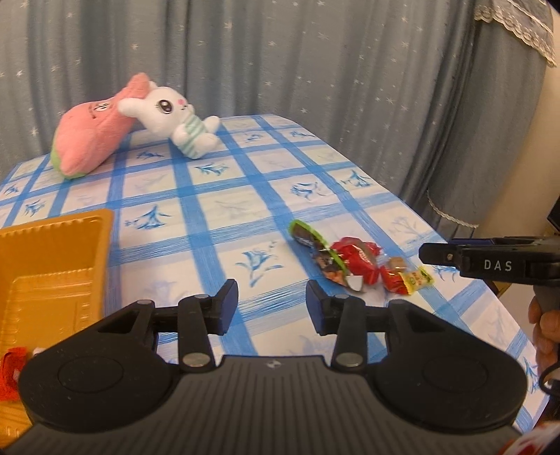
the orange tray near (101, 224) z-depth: 9.4 inches
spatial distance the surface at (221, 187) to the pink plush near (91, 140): 9.8 inches
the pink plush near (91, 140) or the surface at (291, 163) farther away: the surface at (291, 163)
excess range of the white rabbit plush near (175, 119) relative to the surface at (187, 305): 12.2 inches
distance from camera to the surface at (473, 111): 32.3 inches
